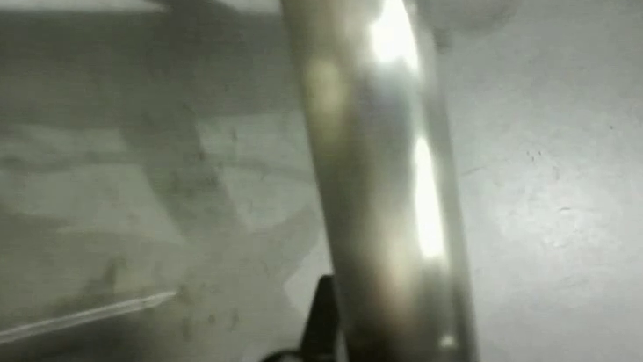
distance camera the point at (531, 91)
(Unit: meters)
0.825

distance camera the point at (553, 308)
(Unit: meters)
0.850

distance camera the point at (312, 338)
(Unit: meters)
0.128

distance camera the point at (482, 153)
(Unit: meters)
0.847

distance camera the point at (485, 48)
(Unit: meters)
0.832

